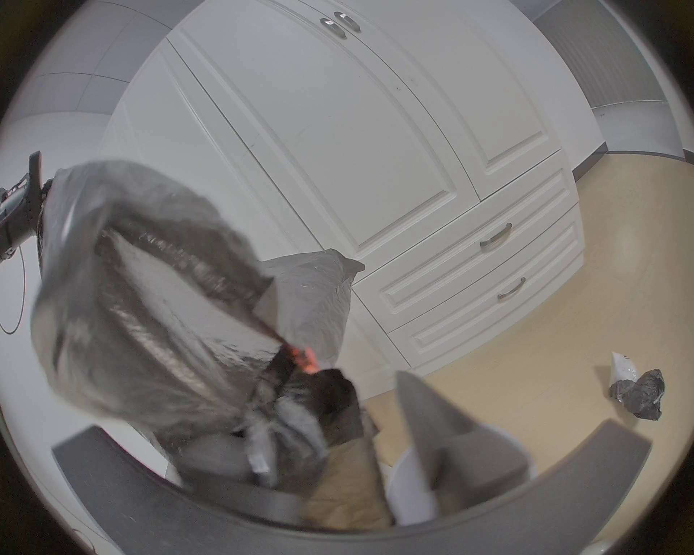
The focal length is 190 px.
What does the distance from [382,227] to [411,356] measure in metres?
0.421

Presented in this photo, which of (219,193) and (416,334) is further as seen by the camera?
(416,334)

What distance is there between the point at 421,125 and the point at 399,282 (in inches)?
15.19

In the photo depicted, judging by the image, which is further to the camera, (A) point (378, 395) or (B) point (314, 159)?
(A) point (378, 395)

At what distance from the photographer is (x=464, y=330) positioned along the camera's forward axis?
1.697ft

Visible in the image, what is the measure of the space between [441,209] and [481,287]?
255 mm

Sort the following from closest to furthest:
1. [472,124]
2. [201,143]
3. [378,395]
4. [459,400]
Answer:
1. [472,124]
2. [201,143]
3. [459,400]
4. [378,395]

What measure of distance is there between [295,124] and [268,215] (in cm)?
23.2

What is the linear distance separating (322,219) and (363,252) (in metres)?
0.128

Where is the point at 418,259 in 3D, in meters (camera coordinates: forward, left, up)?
(0.449, -0.179, 0.049)

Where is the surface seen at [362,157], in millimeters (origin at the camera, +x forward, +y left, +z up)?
(375, -35, 273)

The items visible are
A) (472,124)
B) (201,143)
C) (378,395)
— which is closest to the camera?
(472,124)

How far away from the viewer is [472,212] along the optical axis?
1.286ft

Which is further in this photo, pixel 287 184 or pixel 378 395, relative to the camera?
pixel 378 395

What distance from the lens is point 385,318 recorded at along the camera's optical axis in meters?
0.518

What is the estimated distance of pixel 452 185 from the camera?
380mm

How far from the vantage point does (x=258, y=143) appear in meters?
0.371

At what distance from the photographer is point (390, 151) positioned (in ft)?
1.200

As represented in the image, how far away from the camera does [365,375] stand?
61.2cm

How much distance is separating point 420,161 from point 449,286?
0.326 meters

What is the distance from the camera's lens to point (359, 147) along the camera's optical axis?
36.7 centimetres

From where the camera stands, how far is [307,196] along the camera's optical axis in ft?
1.361

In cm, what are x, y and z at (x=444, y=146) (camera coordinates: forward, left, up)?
(34.8, -22.9, 30.7)
